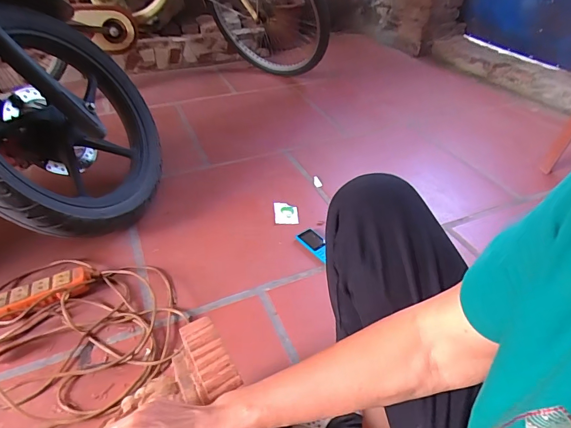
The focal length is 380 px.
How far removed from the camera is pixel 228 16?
1.665 meters

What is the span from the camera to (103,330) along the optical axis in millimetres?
735

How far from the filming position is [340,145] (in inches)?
55.10

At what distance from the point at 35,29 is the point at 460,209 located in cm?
113.0

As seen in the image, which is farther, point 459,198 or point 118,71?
point 459,198

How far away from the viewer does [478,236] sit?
0.965 m

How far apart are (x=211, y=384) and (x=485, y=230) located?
0.827 meters

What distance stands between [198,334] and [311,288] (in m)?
0.380

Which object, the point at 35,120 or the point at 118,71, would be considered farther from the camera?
the point at 118,71

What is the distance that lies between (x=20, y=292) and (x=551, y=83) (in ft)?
6.770

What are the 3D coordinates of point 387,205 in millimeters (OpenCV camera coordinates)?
(113, -9, 420)

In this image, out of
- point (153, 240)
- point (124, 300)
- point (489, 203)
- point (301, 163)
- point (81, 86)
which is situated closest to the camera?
point (124, 300)

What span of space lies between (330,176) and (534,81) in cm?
122.8

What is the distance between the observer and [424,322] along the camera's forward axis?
0.339 meters

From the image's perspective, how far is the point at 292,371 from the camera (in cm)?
37.1

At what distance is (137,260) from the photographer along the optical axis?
2.845ft

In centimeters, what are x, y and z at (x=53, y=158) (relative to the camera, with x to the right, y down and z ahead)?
(-51.8, -12.4, 84.5)

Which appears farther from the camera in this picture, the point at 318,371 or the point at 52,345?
the point at 52,345

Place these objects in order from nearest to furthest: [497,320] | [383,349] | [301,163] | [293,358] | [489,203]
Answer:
[497,320] → [383,349] → [293,358] → [489,203] → [301,163]

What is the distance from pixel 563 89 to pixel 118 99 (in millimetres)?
1758

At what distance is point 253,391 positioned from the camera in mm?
367

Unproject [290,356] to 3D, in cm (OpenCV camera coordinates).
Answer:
(0.8, 26.2, 69.4)

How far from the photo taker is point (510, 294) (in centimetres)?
26.3
